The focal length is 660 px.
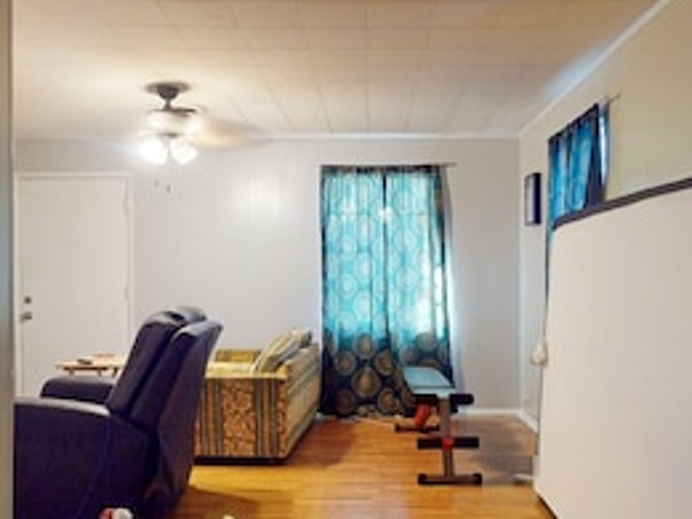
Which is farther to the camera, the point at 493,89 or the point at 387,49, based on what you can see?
the point at 493,89

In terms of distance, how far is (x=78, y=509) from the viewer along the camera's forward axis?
2.96 meters

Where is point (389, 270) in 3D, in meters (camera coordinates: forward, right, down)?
(5.42, 0.38, 0.09)

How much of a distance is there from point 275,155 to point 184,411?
114 inches

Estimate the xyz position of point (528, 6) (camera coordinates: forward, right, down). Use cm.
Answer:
(280, 79, -108)

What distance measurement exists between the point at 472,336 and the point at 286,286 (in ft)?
5.33

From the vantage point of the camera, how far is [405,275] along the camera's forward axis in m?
5.41

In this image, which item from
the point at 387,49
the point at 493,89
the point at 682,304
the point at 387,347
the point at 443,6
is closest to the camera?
the point at 682,304

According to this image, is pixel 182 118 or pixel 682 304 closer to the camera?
pixel 682 304

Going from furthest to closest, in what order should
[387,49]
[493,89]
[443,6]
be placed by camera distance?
[493,89]
[387,49]
[443,6]

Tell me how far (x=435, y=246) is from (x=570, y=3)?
2.81 m

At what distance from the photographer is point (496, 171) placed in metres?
5.48

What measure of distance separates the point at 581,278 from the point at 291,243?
321 cm

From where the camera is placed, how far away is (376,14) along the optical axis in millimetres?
2895

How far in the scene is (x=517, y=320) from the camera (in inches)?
214

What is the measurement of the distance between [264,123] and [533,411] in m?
3.03

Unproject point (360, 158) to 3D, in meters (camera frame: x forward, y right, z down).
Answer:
(5.52, 0.14, -0.84)

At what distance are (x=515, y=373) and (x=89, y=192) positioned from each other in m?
3.94

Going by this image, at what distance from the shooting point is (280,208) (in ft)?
18.3

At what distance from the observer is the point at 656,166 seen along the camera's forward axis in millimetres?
2780

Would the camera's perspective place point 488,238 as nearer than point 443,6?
No

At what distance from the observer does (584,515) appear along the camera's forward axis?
8.42ft

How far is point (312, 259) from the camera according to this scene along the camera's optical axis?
556cm
